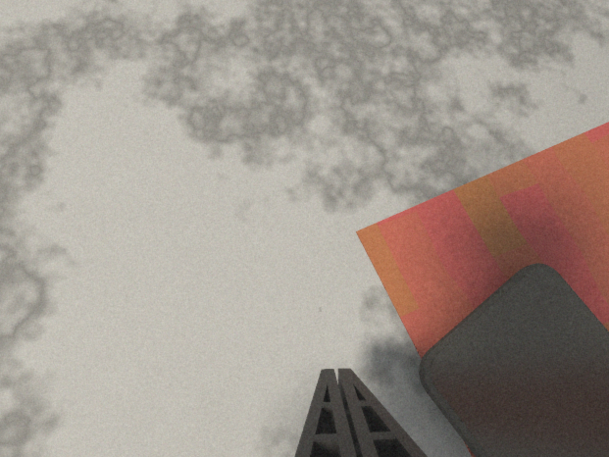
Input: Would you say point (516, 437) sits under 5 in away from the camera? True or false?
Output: false
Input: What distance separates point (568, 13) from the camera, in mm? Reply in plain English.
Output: In camera coordinates, point (568, 13) has a depth of 261 mm.
